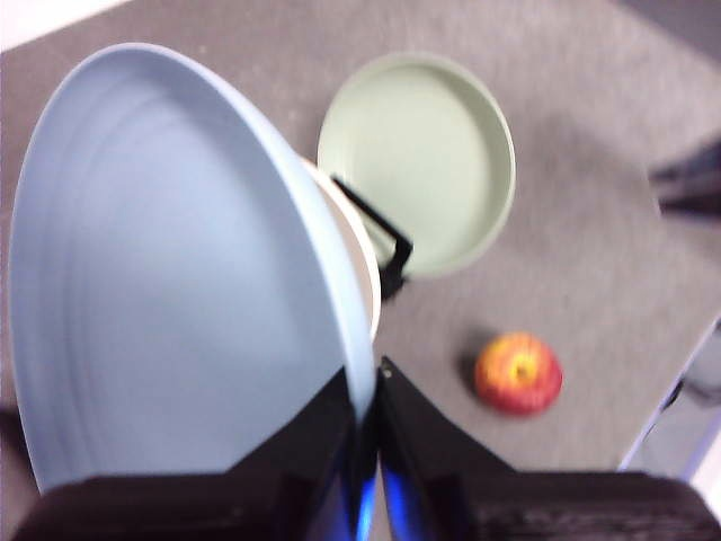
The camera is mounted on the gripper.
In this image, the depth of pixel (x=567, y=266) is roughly 56.8 cm.
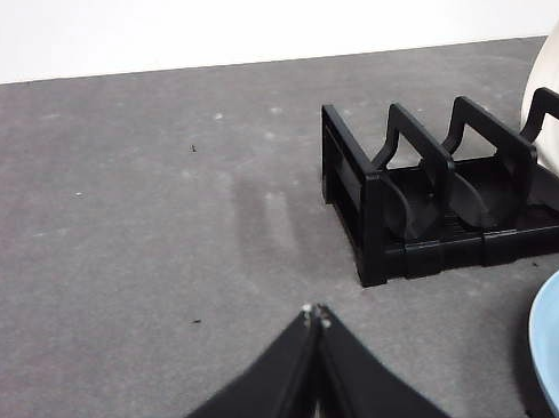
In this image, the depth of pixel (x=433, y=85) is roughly 64.5 cm.
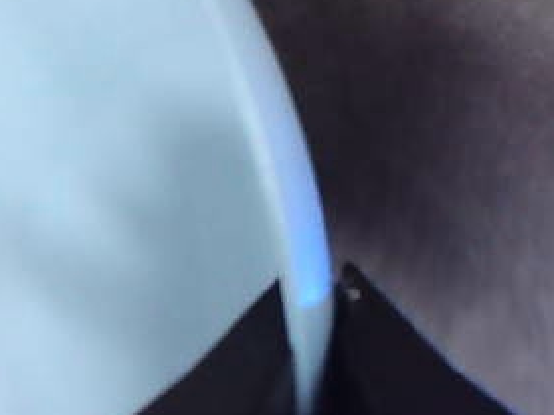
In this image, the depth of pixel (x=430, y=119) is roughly 20.3 cm.
